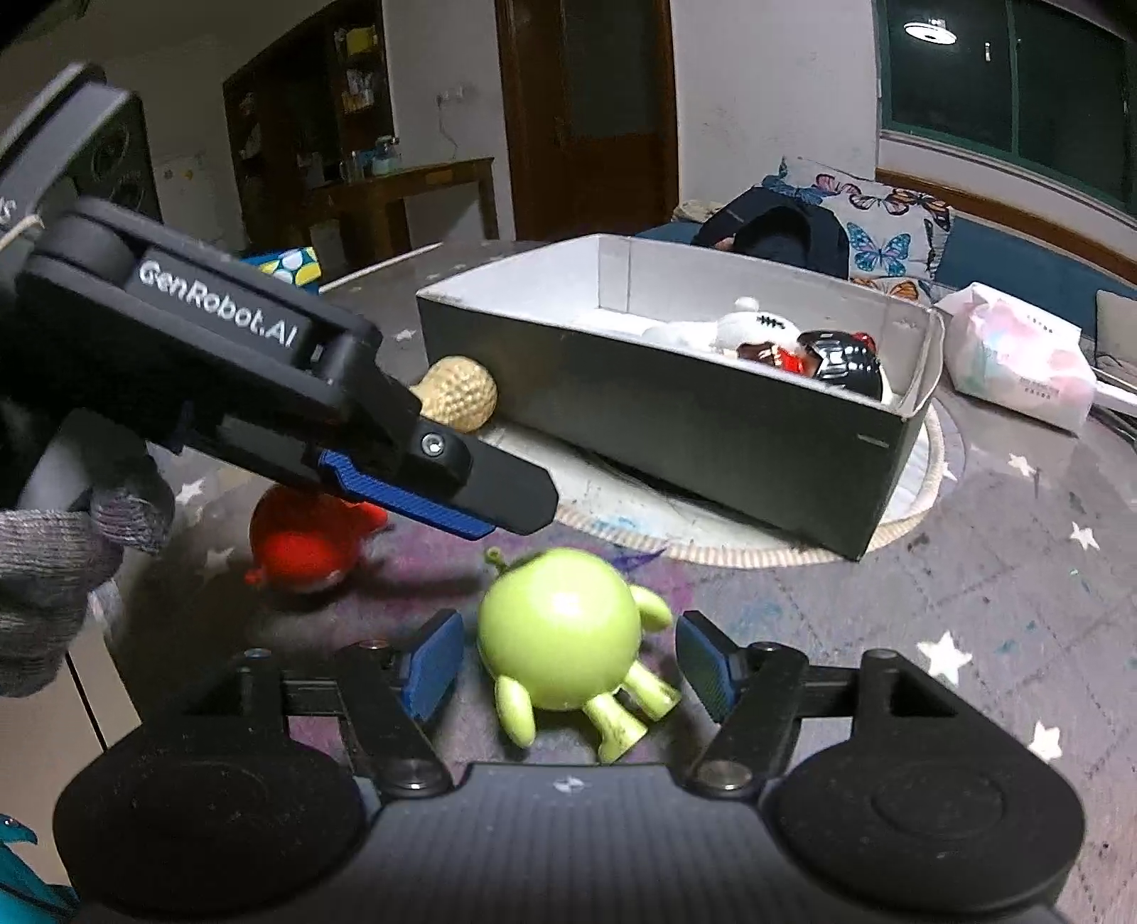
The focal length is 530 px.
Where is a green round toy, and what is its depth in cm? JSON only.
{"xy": [558, 647], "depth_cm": 12.2}
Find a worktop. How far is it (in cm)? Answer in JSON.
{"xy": [994, 569], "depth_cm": 18.7}
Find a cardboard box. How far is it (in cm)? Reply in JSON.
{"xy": [710, 420], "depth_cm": 21.6}
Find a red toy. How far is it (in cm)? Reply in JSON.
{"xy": [309, 548], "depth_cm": 18.4}
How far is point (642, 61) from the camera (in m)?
1.794
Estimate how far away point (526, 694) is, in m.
0.126
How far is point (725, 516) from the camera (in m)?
0.238
